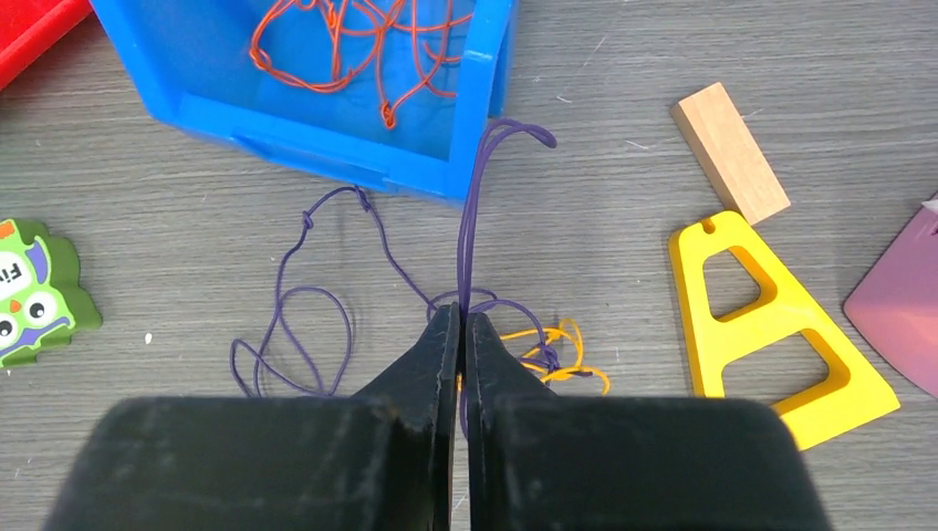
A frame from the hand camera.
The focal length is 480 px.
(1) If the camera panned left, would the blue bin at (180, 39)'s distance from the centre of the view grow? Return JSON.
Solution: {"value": "no"}
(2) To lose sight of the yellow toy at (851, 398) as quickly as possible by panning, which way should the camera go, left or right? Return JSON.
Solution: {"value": "left"}
